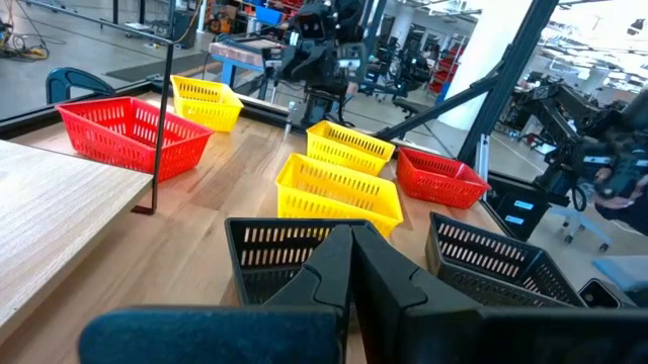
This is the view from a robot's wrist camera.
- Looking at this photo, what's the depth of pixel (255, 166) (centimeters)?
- 52.9 cm
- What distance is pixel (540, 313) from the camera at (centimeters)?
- 3.6 cm
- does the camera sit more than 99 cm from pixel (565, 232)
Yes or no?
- Yes
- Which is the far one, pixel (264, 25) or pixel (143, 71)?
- Pixel (143, 71)
